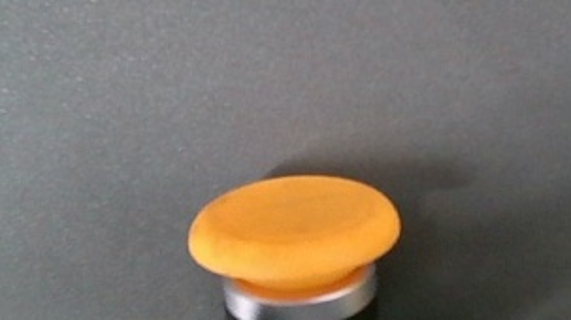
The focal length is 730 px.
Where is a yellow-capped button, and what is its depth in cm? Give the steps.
Pixel: (293, 236)
Opposite edges: (189, 236), (396, 236)
Apparent span = 396 - 189 = 207 px
Physical span: about 3.7 cm
Depth = focal length * physical span / apparent span = 730 * 3.7 / 207 = 13.0 cm
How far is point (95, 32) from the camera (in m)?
0.148
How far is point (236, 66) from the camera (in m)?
0.147
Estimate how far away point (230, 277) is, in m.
0.132
